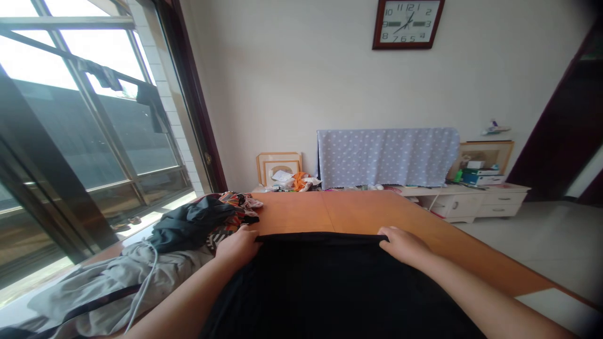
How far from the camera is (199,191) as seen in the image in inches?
61.18

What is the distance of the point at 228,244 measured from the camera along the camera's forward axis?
1.121ft

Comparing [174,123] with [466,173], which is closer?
[174,123]

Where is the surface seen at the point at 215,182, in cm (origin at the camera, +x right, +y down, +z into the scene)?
(-85.5, 11.1, 146.1)

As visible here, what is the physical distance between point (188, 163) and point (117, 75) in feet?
4.55

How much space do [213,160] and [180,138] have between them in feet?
1.11

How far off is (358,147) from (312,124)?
2.918 ft

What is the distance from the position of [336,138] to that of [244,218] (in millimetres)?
1095

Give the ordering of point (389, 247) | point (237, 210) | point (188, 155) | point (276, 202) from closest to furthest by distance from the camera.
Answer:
1. point (389, 247)
2. point (237, 210)
3. point (276, 202)
4. point (188, 155)

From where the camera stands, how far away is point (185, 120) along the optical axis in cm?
119.2

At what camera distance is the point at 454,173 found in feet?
6.02

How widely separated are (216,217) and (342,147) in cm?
119.5

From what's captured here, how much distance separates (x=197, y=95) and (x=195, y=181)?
1.01 metres

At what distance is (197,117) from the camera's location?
119.4 centimetres

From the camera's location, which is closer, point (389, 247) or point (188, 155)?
point (389, 247)

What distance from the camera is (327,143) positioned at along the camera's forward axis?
1321 millimetres

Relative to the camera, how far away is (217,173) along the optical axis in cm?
145.1

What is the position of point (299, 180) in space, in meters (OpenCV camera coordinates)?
(-0.038, 0.088, 1.447)

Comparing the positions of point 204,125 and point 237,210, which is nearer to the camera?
point 237,210

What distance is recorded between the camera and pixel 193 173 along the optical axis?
1.47 m

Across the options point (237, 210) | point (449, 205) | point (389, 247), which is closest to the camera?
point (389, 247)

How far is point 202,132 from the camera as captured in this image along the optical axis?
124.2 cm

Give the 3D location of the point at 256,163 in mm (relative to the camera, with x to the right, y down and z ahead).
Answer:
(-516, -158, 1684)
